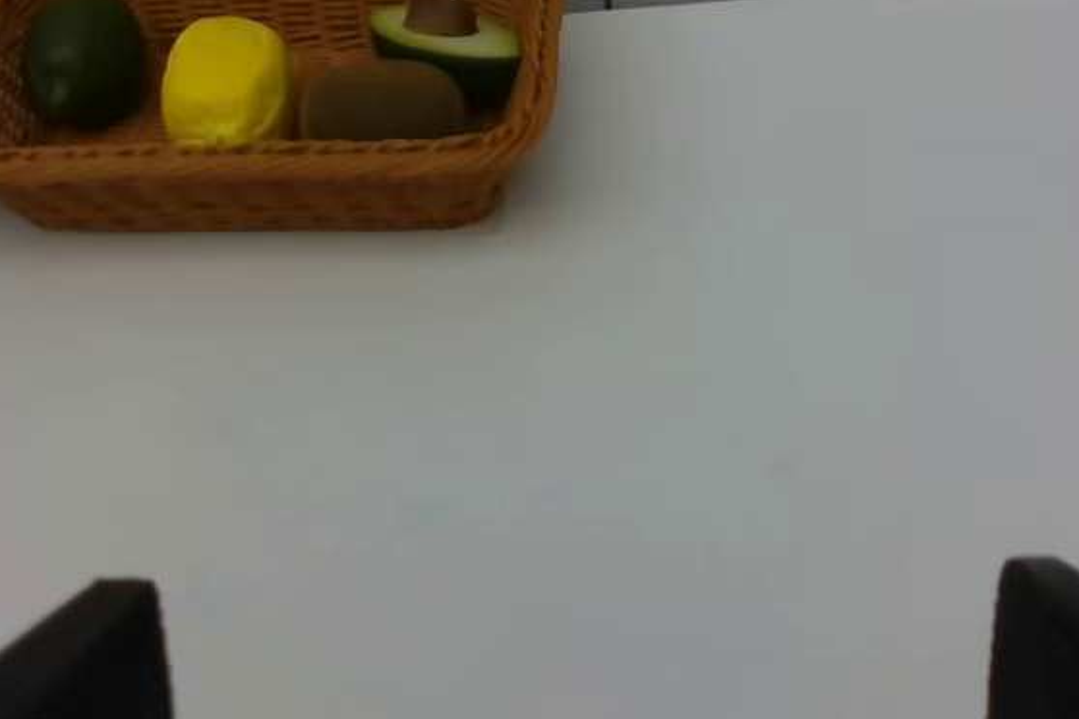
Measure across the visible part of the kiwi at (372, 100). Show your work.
Actual size ≈ 7.6 cm
Edges: (302, 100), (463, 100)
Size in pixels = 463 − 302 = 161 px
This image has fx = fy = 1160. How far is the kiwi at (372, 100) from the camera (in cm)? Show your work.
Distance from the camera = focal length × actual size / size in pixels = 1160 × 7.6 / 161 = 54.8 cm
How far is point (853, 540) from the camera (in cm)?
43.2
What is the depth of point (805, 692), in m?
0.395
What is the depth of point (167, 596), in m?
0.439
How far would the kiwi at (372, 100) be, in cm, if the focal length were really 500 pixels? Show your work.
Distance from the camera = focal length × actual size / size in pixels = 500 × 7.6 / 161 = 23.6 cm
